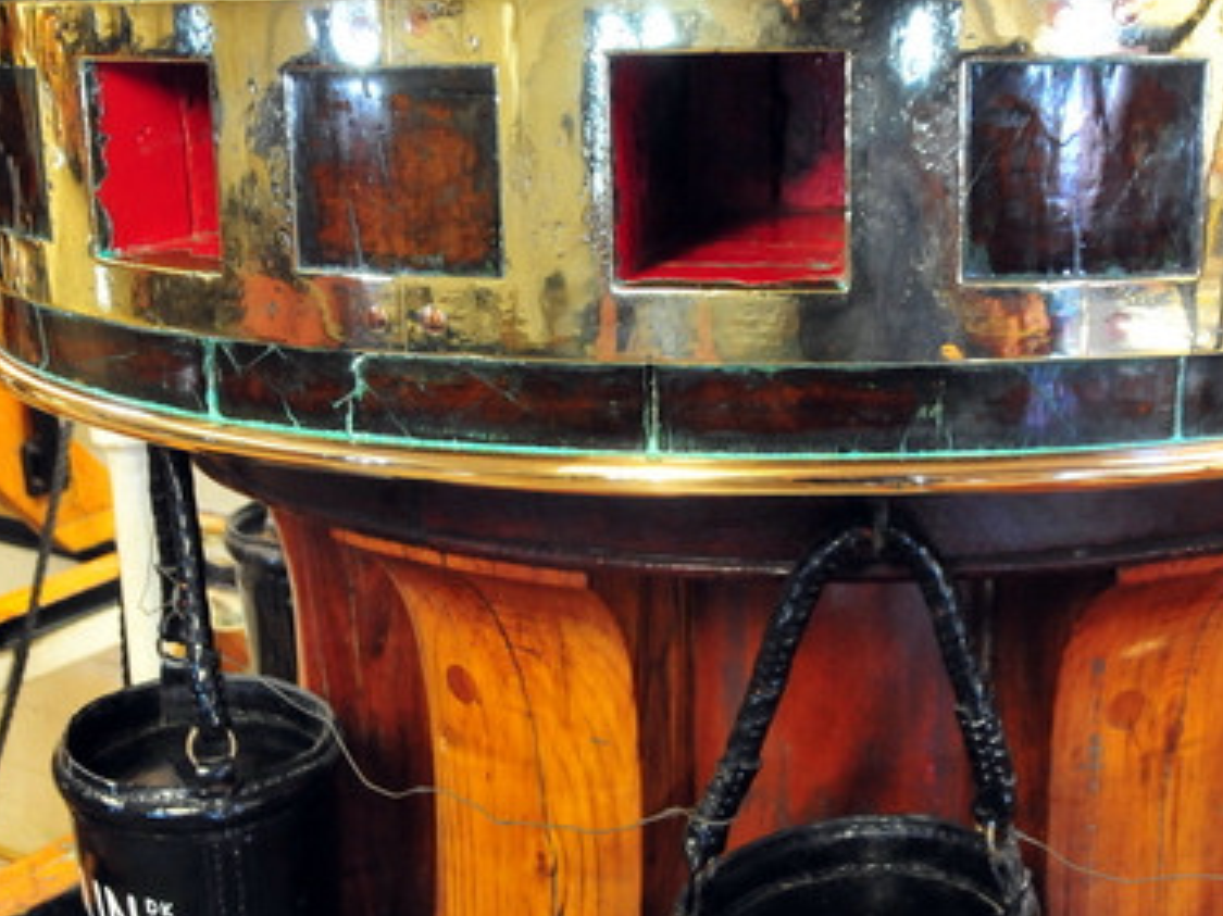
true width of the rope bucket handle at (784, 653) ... 0.8 feet
